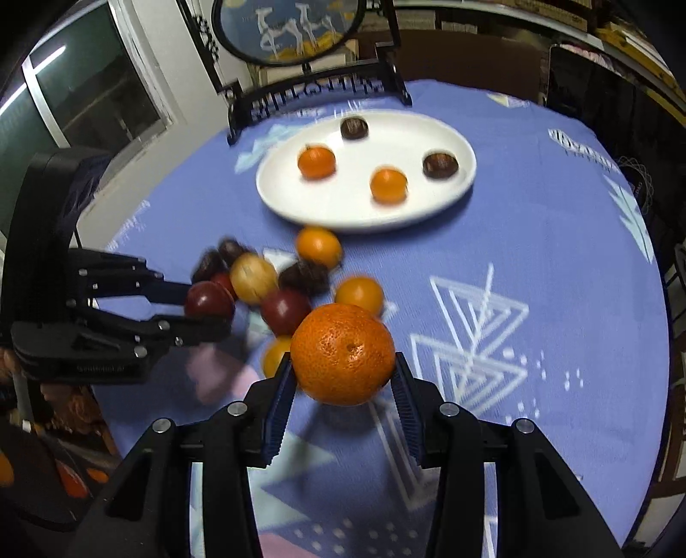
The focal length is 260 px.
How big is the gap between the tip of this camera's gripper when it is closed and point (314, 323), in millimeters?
34

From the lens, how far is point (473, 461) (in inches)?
1.98

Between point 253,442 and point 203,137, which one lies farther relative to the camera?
point 203,137

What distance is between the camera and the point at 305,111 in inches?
18.83

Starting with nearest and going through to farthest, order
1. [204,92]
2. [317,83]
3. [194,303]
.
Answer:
[194,303]
[317,83]
[204,92]

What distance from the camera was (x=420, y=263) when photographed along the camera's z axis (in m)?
0.217

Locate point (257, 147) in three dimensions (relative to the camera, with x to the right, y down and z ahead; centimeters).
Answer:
(-16.0, -26.5, 41.3)

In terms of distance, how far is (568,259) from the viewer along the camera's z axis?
0.182 m

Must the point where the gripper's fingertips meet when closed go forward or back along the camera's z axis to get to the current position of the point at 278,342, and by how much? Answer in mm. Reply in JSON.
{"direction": "forward", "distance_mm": 45}

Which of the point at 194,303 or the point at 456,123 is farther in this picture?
the point at 456,123

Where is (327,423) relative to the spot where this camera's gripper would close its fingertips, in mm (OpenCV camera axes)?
(-12, 52, 34)

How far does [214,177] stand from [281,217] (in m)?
0.223

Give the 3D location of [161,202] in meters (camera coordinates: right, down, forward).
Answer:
(-0.347, -0.170, 0.393)

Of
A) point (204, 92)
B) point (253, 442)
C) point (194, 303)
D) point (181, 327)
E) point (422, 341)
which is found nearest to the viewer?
point (253, 442)

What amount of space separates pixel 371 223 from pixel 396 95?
0.463 metres

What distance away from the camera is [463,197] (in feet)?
0.816

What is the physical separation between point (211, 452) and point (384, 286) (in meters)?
0.178

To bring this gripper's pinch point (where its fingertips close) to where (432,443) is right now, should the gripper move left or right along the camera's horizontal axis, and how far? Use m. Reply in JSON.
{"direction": "right", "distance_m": 0.024}

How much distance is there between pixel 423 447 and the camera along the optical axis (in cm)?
6.1

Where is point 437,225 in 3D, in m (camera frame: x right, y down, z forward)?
(0.088, -0.063, 0.234)

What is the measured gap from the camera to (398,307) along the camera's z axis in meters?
0.200

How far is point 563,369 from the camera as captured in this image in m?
0.141

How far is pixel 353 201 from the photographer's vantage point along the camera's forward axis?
26.4 centimetres

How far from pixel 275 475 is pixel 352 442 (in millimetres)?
60

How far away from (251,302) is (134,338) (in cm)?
11.6

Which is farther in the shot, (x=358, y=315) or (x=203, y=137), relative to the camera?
(x=203, y=137)

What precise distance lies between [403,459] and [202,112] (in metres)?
1.645
